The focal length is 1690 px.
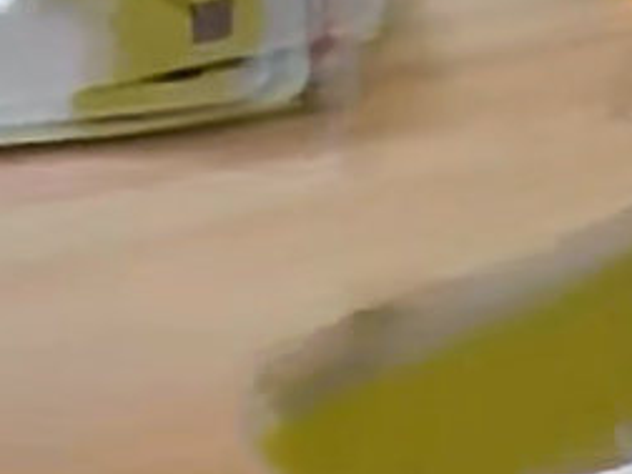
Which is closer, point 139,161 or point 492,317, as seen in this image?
point 492,317

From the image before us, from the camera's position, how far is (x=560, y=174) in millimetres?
691

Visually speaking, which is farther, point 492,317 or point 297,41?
point 297,41

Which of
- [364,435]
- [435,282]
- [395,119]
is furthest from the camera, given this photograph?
[395,119]

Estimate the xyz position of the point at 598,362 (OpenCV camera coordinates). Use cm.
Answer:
(10.2, 4.5, 61.7)

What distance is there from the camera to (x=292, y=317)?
654mm

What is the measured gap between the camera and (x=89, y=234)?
680mm

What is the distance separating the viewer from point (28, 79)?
0.74 m

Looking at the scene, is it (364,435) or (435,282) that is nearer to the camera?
(364,435)

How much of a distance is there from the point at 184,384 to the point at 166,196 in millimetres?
94

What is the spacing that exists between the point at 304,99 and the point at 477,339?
15.4cm

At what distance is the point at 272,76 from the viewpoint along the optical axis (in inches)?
27.71

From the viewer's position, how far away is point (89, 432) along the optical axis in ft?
2.03

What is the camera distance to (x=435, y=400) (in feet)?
2.00

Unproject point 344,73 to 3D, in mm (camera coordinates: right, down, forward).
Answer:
(13, -73, 755)

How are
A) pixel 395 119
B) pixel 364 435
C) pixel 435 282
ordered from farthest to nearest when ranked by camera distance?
pixel 395 119
pixel 435 282
pixel 364 435

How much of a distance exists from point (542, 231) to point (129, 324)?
0.17 metres

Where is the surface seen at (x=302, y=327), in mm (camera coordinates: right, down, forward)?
(-5, 35, 651)

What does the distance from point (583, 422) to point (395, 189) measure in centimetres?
14.2

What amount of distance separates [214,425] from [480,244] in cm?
13.2

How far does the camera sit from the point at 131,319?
65.3cm

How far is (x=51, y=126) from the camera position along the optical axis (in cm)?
72.7

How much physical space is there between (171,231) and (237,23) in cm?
11.5
